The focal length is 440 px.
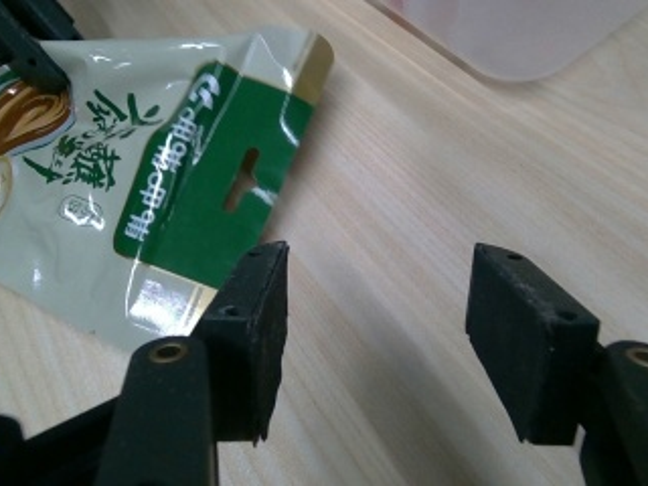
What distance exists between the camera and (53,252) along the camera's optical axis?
0.169 m

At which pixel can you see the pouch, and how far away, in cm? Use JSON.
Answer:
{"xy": [110, 183], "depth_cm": 16.6}

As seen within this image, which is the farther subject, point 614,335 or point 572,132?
point 572,132

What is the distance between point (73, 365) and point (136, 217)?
0.053m

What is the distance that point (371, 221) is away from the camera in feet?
0.494

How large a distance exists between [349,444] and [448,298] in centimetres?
5.1

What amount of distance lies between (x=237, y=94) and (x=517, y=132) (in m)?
0.103

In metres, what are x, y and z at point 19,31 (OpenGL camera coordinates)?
(-0.122, 0.085, -0.178)

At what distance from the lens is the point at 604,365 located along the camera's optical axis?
0.064m

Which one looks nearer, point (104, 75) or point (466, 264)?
point (466, 264)

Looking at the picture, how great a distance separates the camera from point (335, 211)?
0.509 feet

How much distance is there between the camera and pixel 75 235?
0.170 meters

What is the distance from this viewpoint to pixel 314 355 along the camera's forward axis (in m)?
0.134

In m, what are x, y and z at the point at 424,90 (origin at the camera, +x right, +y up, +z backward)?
(0.040, 0.060, -0.172)

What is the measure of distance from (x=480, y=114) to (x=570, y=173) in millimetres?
38

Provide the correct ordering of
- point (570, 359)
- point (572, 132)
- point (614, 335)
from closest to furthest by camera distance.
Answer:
point (570, 359), point (614, 335), point (572, 132)

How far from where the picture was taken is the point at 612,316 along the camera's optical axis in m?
0.123

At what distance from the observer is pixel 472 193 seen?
14.9cm
